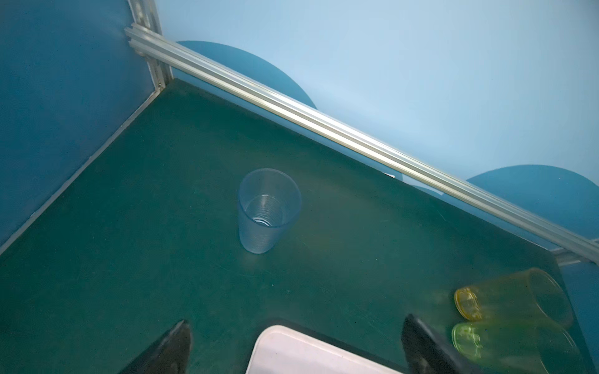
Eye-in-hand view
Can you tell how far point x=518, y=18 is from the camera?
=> 11.2 in
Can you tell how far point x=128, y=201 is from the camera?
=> 13.4 in
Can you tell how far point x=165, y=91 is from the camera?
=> 17.9 in
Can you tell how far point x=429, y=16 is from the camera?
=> 12.0 in
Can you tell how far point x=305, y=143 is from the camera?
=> 20.1 in
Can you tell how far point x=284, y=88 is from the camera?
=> 17.2 in
